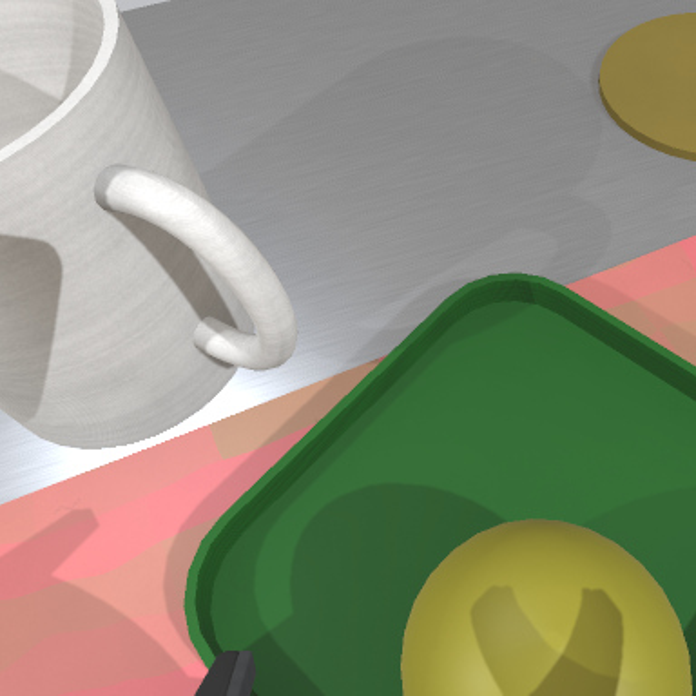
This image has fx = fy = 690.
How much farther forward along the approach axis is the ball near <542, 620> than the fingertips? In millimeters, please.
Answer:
19 mm
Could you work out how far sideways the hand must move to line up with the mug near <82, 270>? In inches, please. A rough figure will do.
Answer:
4 in to the left
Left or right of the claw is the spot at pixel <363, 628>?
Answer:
left
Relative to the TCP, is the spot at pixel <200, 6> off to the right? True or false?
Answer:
false
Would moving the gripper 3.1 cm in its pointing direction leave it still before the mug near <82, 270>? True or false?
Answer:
true
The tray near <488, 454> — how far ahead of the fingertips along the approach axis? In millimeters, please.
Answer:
95 mm
